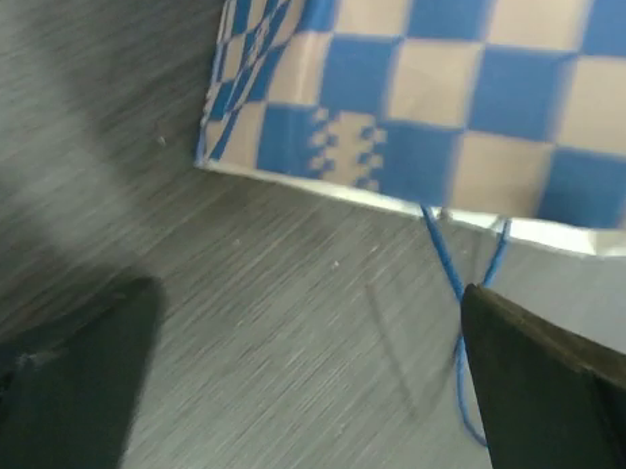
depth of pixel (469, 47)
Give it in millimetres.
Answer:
87
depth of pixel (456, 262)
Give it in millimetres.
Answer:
255
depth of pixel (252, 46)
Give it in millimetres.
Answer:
124
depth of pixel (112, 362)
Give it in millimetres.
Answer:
119
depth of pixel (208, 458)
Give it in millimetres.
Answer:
176
